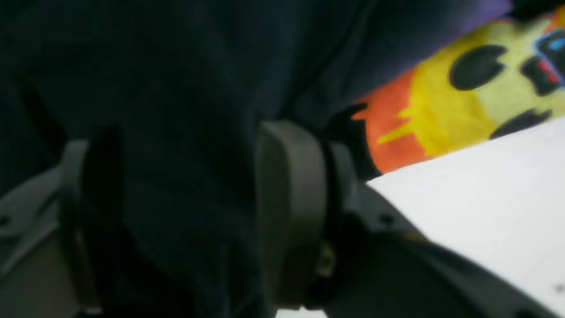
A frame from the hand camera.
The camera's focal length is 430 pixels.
Q: Assess if the white bench at (559, 206) is at a larger distance from the camera than the spot at pixel (517, 105).
A) No B) Yes
A: B)
Q: Pick the nearer of the spot at pixel (436, 52) and the spot at pixel (9, 229).
A) the spot at pixel (436, 52) B) the spot at pixel (9, 229)
A: B)
Q: Is the spot at pixel (407, 42) or the spot at pixel (475, 298) the nearer one?
A) the spot at pixel (407, 42) B) the spot at pixel (475, 298)
A: B)
Q: What distance is the spot at pixel (401, 262) from the camera at?
A) 39 millimeters B) 79 millimeters C) 159 millimeters
A: B)
